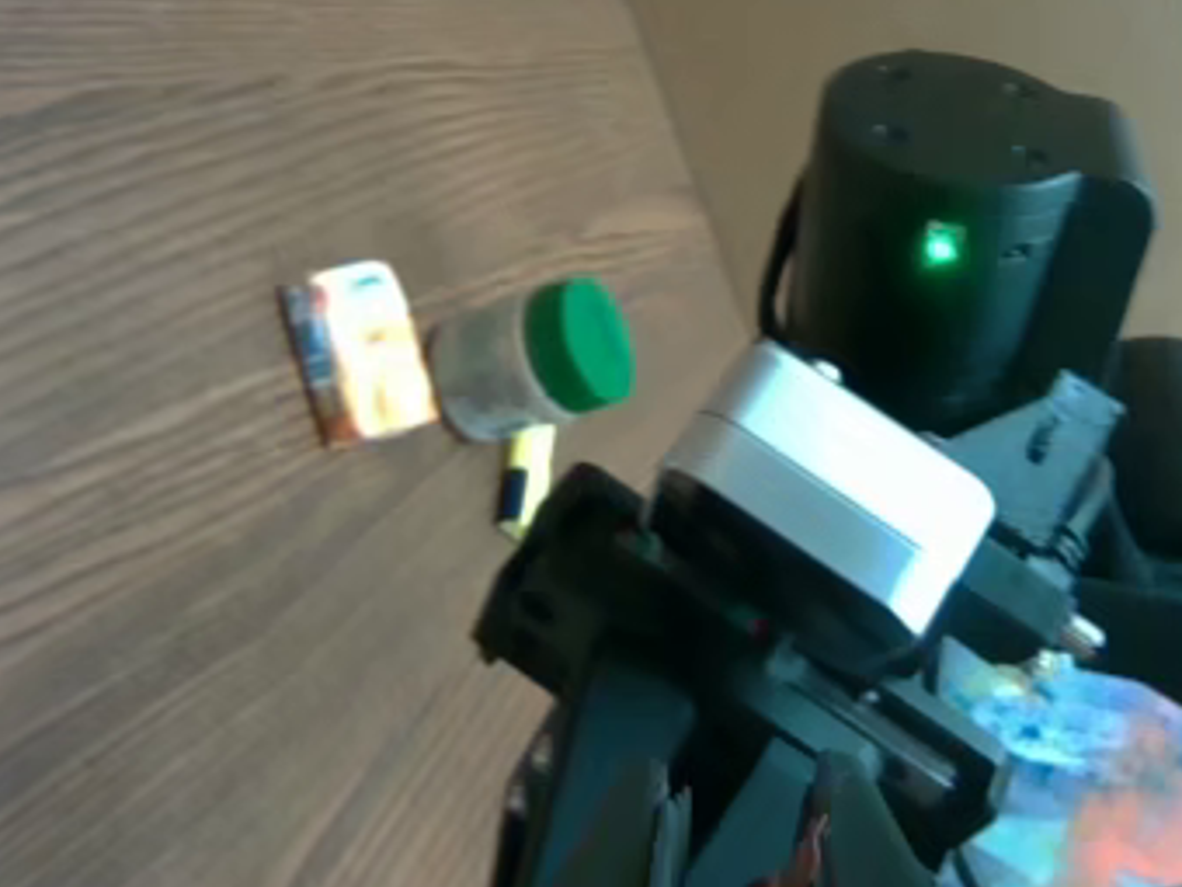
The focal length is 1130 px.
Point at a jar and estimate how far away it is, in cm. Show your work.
Position in the image: (530, 360)
Opposite edges: (509, 301), (554, 422)
Apparent size = √((554 - 509)² + (422 - 301)²) = 129 px
Actual size ≈ 6.1 cm
Distance from the camera = focal length × actual size / apparent size = 1130 × 6.1 / 129 = 53.4 cm
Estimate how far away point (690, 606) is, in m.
0.203
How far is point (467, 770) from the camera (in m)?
0.512
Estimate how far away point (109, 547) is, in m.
0.376
